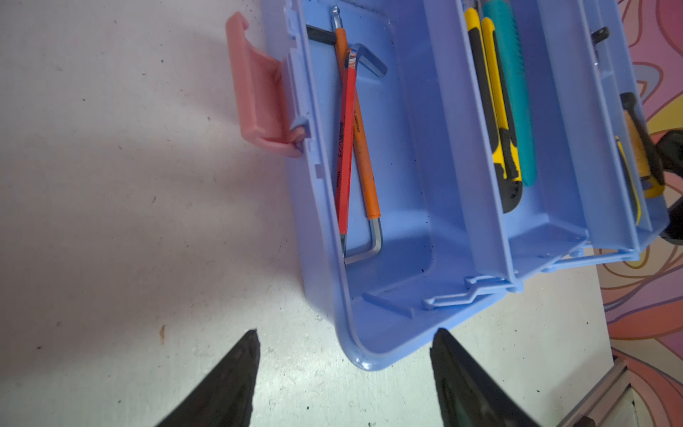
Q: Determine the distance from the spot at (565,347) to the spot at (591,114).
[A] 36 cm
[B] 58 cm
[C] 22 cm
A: [A] 36 cm
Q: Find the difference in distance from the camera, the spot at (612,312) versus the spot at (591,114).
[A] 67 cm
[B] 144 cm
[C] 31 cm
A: [C] 31 cm
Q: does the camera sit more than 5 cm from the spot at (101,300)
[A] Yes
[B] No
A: [A] Yes
